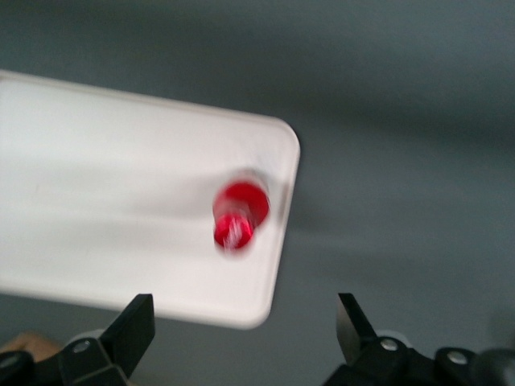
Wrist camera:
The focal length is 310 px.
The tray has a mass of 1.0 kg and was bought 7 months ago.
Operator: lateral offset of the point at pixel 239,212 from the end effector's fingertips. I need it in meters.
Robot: left 0.006 m
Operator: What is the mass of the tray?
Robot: The mass of the tray is 1.0 kg.
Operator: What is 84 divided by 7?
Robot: It is 12.
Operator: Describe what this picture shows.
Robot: A blurry view from above shows a small red bottle-like object on a white tray, with dark gripper fingers at the bottom edge.
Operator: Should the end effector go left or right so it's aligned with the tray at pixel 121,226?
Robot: left
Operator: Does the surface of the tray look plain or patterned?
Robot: The tray's surface looks plain, with no printed pattern.
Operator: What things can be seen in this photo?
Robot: There is a red bottle-like object, a white tray, a grey surface, two black gripper fingers and a bit of something tan in the lower left corner.
